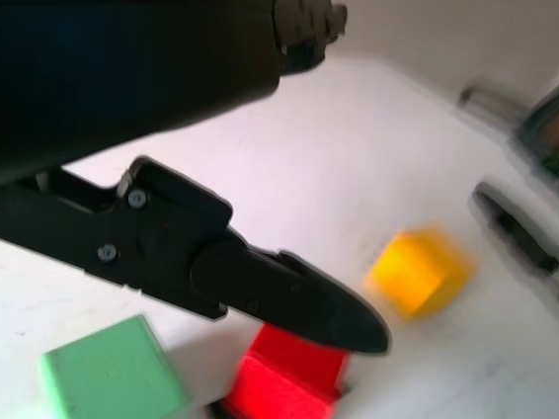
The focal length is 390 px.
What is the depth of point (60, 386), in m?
0.150
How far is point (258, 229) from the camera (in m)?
0.299
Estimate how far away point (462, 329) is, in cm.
27.9
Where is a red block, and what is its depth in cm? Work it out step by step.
Pixel: (286, 379)
Opposite edges: (239, 367), (336, 400)
Size in pixels = sqrt((336 - 239)**2 + (400 - 367)**2) = 102 px
Actual size ~ 4.6 cm
Distance = focal length * actual size / size in pixels = 390 * 4.6 / 102 = 17.6 cm
